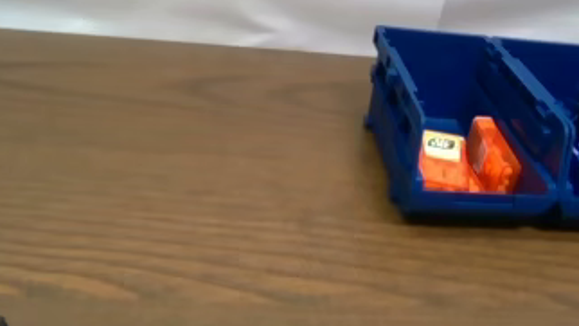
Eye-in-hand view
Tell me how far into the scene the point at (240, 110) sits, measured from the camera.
0.49 metres
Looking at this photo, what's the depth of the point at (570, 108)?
0.50 metres
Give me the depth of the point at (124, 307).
0.31 metres
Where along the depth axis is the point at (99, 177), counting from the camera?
0.40 metres
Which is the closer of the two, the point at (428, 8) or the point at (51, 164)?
the point at (51, 164)
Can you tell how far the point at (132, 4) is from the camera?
0.57 metres
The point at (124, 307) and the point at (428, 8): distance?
0.43 metres
